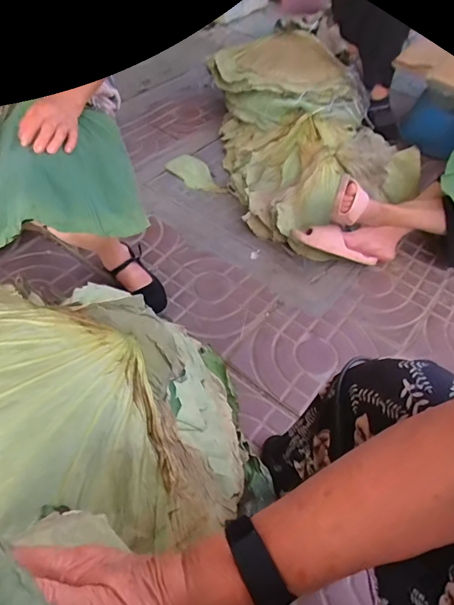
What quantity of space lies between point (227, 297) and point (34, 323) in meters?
0.540

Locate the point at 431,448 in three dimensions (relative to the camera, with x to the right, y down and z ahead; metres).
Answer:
(0.138, 0.098, 0.283)

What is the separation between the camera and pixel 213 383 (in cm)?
83.8

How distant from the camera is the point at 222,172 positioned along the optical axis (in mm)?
1442

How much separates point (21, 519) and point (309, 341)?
71.3 centimetres

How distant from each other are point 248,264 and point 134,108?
35.80 inches

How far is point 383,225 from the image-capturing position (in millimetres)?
1156

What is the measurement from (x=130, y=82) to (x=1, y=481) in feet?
5.943

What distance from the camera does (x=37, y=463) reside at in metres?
0.504

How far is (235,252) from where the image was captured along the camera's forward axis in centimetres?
118.7

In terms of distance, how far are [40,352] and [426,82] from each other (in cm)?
167.8

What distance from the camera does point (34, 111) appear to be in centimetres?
74.2

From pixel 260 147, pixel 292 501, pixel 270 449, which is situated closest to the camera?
pixel 292 501

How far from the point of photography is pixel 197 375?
2.623 feet

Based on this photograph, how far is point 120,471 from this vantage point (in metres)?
0.539

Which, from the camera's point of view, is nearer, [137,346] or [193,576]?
[193,576]

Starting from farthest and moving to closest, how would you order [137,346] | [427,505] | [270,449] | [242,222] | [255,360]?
1. [242,222]
2. [255,360]
3. [270,449]
4. [137,346]
5. [427,505]

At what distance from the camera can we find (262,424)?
880 mm

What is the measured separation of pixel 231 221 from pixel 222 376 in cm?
53.9

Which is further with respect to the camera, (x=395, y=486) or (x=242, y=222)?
(x=242, y=222)

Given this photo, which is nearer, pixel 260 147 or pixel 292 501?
pixel 292 501

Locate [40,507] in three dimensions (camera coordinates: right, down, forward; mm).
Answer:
(-217, 238, 488)

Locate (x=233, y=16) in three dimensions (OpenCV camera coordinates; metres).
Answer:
(0.035, -1.511, 2.213)
